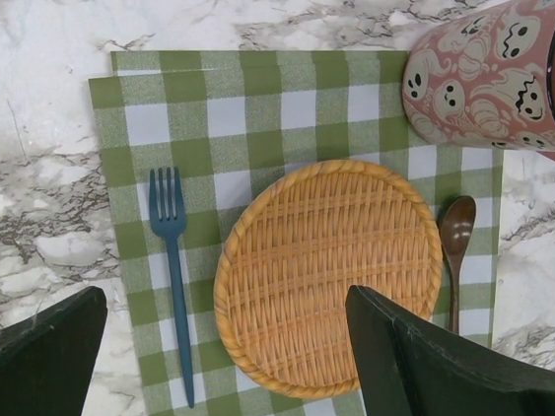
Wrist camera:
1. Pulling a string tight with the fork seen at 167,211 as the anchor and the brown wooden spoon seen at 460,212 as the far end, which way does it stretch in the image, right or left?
right
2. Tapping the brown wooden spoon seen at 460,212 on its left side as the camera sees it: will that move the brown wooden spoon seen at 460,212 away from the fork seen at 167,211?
yes
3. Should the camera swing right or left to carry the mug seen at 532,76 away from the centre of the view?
left
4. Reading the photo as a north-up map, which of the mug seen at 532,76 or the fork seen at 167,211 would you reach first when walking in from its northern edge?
the mug
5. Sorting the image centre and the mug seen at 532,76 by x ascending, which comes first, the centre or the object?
the centre
